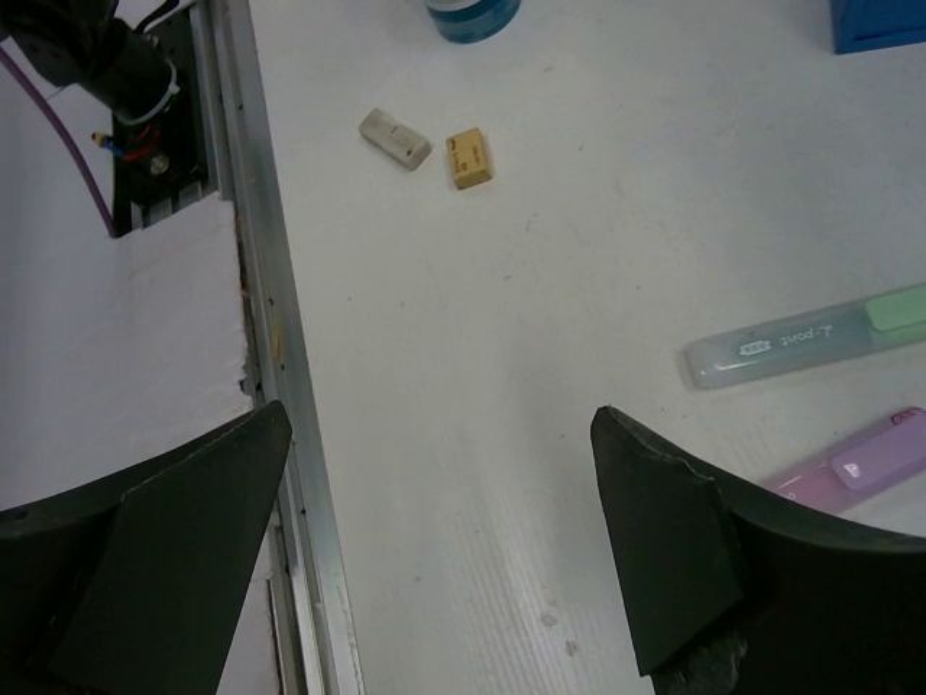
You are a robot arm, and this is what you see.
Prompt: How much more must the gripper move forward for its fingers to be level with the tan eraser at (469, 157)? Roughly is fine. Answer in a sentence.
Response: Along the gripper's pointing direction, the tan eraser at (469, 157) lies ahead of the fingertips by 228 mm.

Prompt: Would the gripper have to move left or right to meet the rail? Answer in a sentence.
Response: With respect to the fingers, the rail is located on the left.

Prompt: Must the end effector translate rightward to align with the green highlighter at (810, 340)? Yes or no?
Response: yes

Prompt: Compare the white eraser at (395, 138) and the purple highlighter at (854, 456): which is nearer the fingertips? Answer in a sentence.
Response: Out of the white eraser at (395, 138) and the purple highlighter at (854, 456), the TCP is closer to the purple highlighter.

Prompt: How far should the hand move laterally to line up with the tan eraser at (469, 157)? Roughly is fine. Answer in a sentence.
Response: To line the gripper up with the tan eraser at (469, 157), it needs to move 8 mm right.

